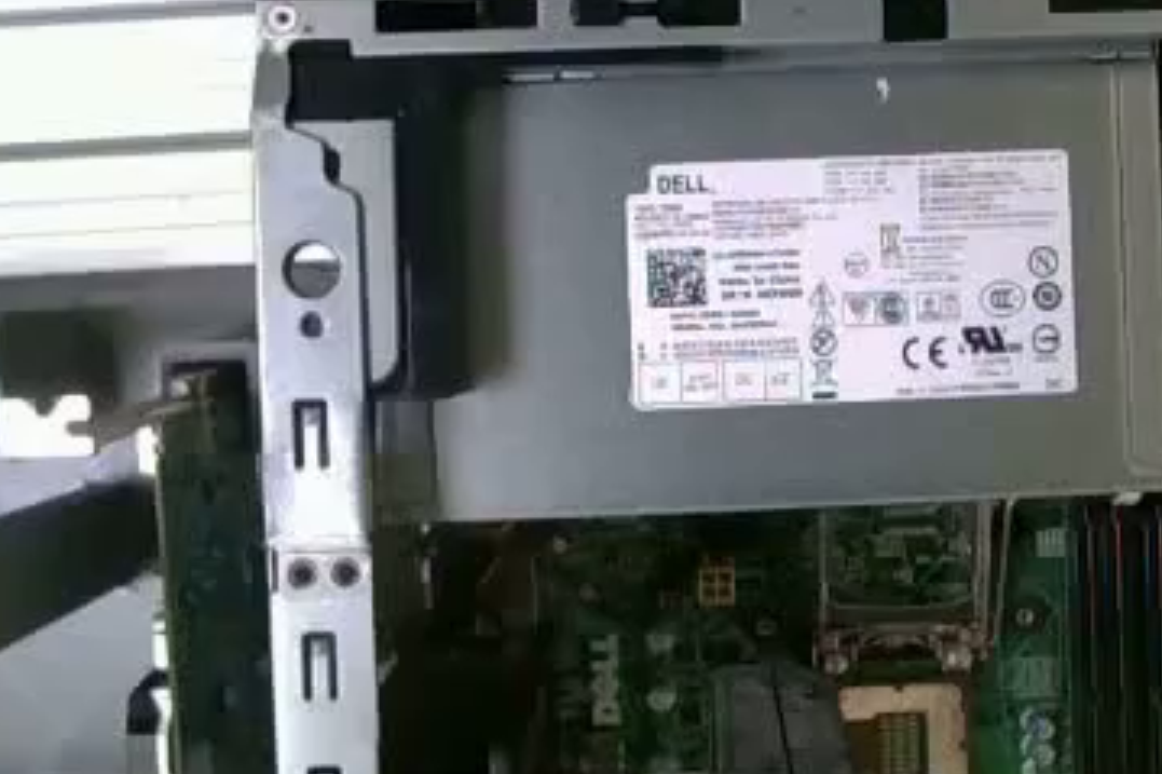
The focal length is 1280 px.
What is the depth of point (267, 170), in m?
0.206
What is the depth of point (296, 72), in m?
0.209
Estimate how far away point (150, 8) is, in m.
0.374
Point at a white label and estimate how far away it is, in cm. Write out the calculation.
Location: (788, 280)
Edge pixels: (628, 288), (1071, 270)
Size in pixels = √((1071 - 628)² + (288 - 270)²) = 443 px
Physical size ≈ 7.7 cm
Depth = focal length × physical size / size in pixels = 1280 × 7.7 / 443 = 22.2 cm
